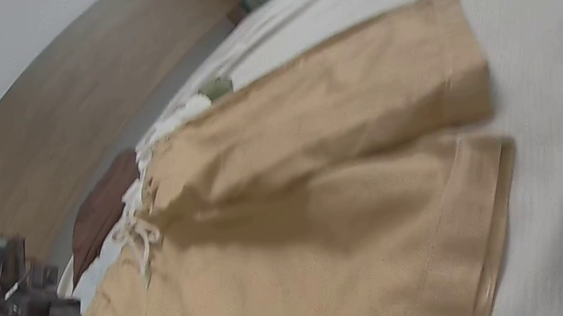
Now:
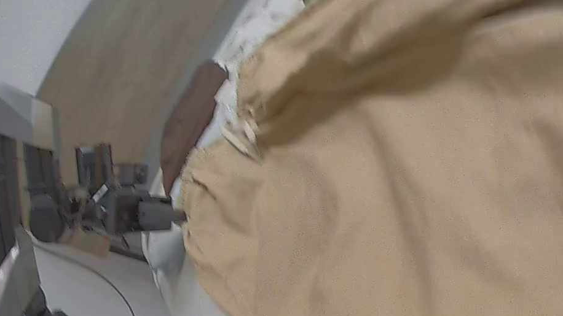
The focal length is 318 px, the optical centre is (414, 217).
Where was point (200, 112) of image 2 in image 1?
[112, 205]
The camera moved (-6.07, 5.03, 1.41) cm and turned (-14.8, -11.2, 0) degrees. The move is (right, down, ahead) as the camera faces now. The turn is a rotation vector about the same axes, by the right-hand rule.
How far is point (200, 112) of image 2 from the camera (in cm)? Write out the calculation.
Match in image 1: (112, 205)
Lens distortion: too large to triangulate
Estimated depth ≈ 50.7 cm
